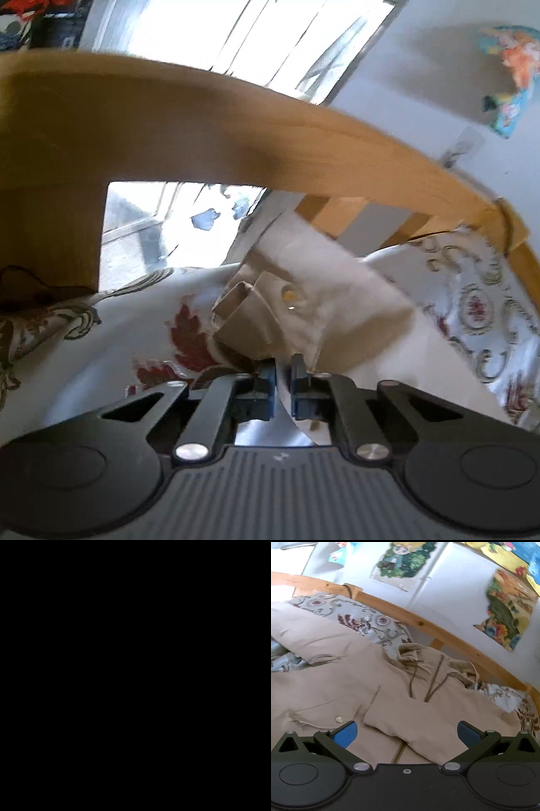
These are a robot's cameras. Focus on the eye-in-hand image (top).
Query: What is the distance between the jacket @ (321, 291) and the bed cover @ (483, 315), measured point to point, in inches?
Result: 10.0 inches
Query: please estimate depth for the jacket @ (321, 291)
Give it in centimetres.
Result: 20.6 centimetres
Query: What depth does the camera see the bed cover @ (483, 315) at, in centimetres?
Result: 31.1 centimetres
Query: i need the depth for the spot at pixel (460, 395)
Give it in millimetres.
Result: 257 millimetres
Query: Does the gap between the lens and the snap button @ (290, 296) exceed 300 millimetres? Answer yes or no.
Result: no
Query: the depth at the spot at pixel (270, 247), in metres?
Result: 0.195 metres
